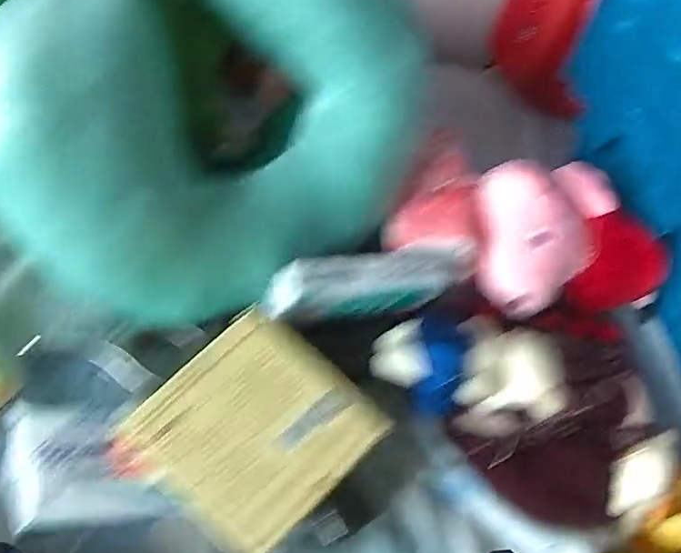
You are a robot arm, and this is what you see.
> Compute the depth of the surface at (24, 309) in camera coordinates. Give it in m.
0.315m
> In the actual world, the yellow box seen at (255, 434) is how far from the surface at (296, 456)? Give it in m.
0.024m
> Need depth of the yellow box seen at (255, 434) from the camera. Give it in m.
0.267m
> Estimate the camera's range to the white boxes seen at (64, 479). Give it in m.
0.242m
> Looking at this photo, is the surface at (214, 498) or the surface at (646, 21) farther from where the picture was taken?
The surface at (646, 21)
